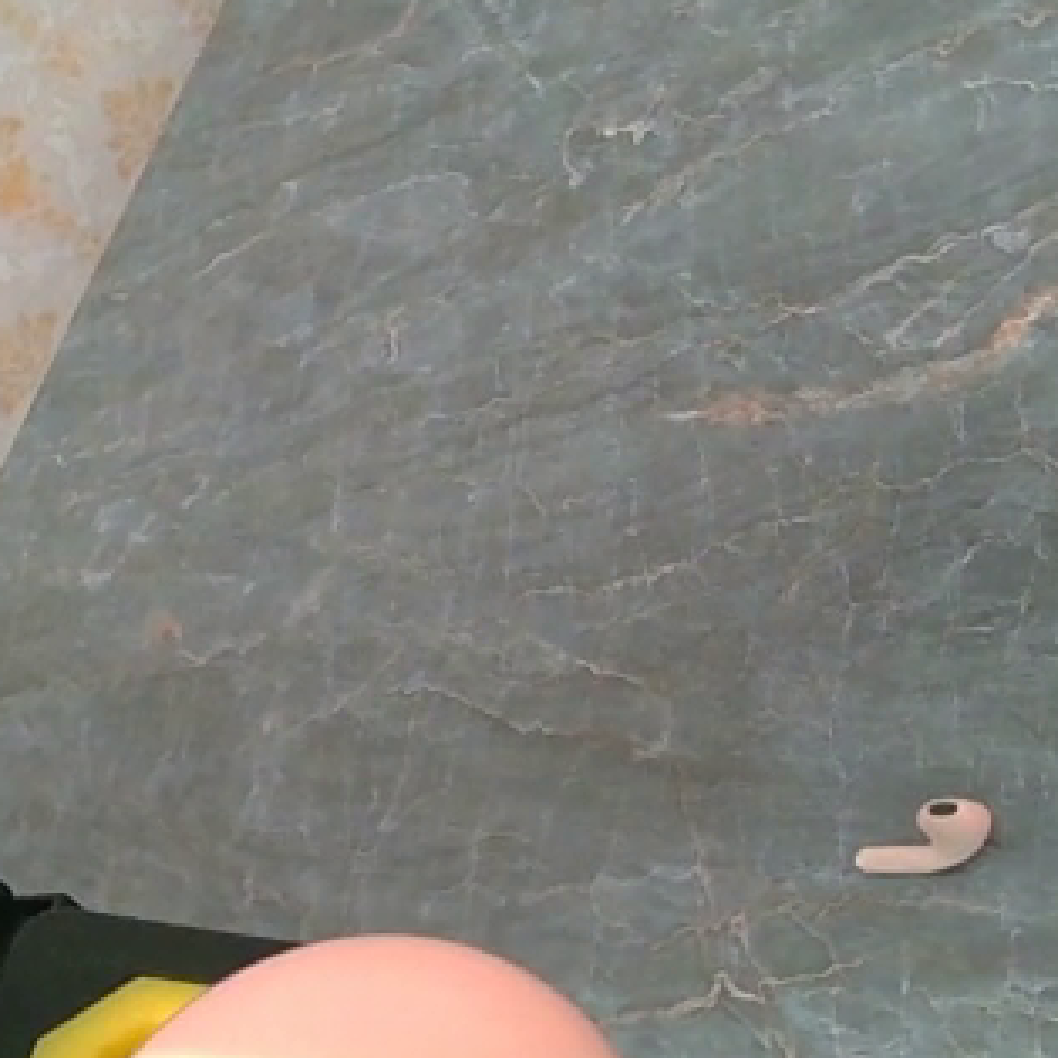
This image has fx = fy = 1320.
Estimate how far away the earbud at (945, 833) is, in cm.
30.5
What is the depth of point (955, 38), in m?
0.373
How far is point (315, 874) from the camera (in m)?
0.415
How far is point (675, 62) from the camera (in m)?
0.437
